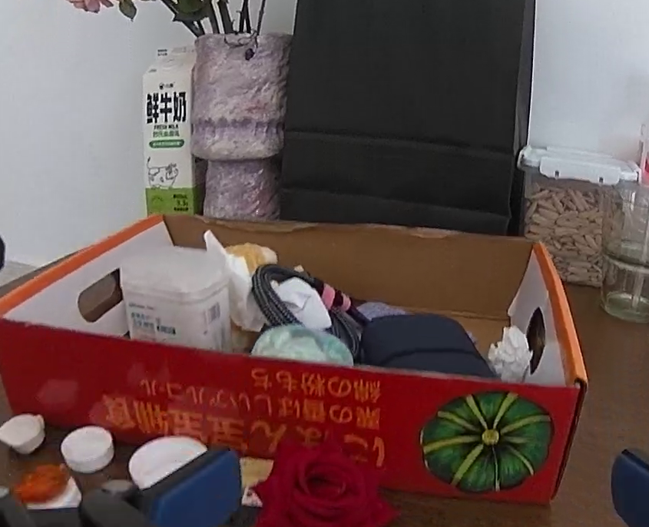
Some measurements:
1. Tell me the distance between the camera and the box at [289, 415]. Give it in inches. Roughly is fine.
10 inches.
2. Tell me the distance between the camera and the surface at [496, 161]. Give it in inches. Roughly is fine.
21 inches.
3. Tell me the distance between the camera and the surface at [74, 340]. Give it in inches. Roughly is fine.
11 inches.
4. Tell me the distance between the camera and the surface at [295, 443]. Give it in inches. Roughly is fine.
10 inches.
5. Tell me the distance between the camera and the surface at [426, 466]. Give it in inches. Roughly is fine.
10 inches.
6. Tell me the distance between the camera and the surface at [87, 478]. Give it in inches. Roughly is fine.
11 inches.
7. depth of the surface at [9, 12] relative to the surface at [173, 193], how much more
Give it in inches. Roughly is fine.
9 inches.
